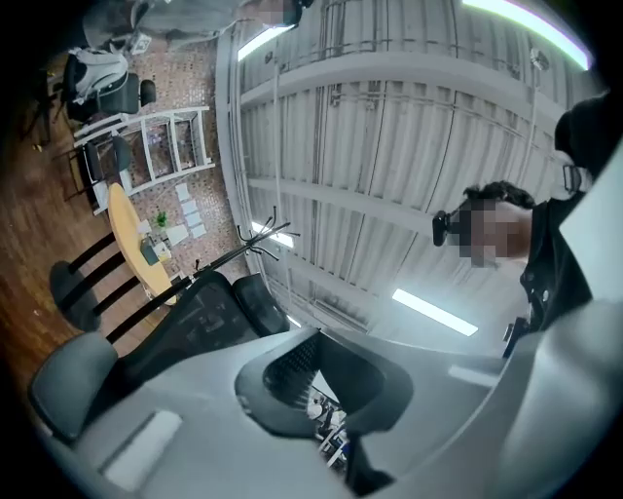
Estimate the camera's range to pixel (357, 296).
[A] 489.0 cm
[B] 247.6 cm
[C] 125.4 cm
[B]
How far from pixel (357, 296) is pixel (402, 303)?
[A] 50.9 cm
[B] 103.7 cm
[B]
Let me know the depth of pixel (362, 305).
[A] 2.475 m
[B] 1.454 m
[A]
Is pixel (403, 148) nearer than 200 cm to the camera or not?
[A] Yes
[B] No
[A]
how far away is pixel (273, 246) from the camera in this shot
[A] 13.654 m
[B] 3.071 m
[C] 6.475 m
[B]
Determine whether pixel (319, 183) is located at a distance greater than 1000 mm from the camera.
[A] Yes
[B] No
[A]
